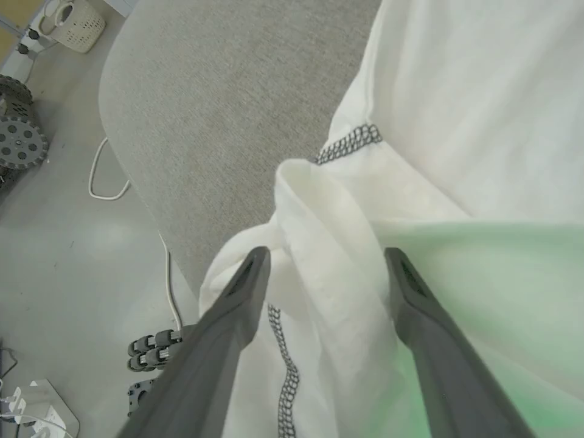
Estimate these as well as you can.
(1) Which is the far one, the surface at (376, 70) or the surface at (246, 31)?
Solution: The surface at (246, 31).
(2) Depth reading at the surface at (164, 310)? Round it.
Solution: 0.83 metres.
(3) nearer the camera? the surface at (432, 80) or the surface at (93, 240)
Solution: The surface at (432, 80).
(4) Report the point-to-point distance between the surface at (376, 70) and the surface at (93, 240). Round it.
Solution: 1.18 metres.
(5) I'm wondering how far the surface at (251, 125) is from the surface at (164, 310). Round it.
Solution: 0.78 metres.
